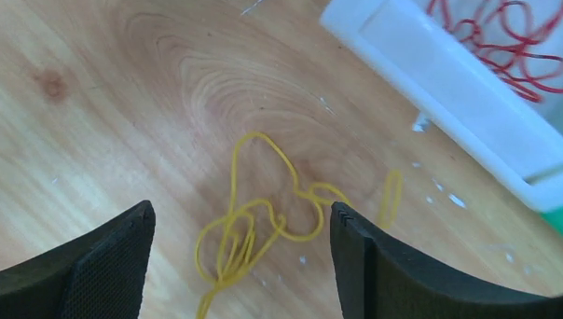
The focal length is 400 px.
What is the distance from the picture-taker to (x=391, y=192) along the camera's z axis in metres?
0.194

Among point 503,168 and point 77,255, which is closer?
point 77,255

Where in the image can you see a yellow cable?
(254, 222)

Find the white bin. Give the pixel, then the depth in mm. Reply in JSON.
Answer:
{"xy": [464, 88], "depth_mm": 151}

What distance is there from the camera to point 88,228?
7.30 inches

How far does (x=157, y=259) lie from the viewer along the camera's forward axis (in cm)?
18.9

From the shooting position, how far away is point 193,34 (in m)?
0.183

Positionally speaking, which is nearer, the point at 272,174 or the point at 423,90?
the point at 423,90

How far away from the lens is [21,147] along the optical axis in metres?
0.181

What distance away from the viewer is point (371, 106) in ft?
0.626

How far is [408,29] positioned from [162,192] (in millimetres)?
126

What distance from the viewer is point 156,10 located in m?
0.181

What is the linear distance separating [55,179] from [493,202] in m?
0.209

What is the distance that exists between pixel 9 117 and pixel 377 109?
173 millimetres

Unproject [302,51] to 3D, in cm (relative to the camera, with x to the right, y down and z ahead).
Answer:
(0.9, -5.0, 18.7)

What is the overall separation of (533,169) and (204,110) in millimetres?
138

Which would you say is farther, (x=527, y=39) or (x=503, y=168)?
(x=527, y=39)

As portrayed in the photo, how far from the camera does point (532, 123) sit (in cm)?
14.9

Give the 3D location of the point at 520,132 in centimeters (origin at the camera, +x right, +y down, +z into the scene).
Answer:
(8.8, -1.0, 15.3)
